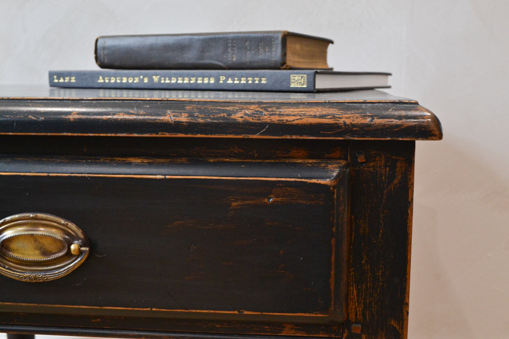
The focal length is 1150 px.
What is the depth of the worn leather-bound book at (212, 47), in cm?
137.7
